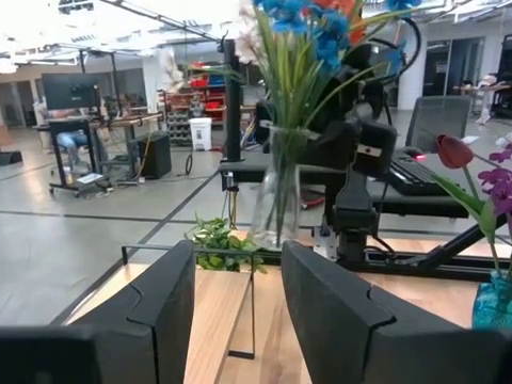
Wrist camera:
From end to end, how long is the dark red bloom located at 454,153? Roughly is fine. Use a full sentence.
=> At its longest, the dark red bloom located at 454,153 measures roughly 5cm.
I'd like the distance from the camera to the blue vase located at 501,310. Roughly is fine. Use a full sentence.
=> The distance between the lens and the blue vase located at 501,310 is 48cm.
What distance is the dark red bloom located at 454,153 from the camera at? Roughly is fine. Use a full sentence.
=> The dark red bloom located at 454,153 has a depth from the camera of 42cm.
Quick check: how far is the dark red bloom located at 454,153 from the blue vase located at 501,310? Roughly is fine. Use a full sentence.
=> The estimated distance from the blue vase located at 501,310 to the dark red bloom located at 454,153 is 24cm.
